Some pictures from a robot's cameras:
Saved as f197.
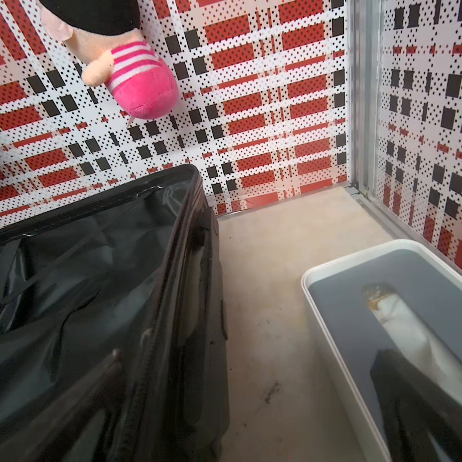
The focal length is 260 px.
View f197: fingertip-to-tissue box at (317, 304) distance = 166 mm.
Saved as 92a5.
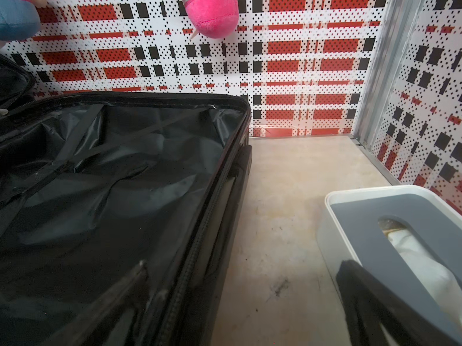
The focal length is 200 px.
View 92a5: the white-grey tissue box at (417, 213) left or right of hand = Right.
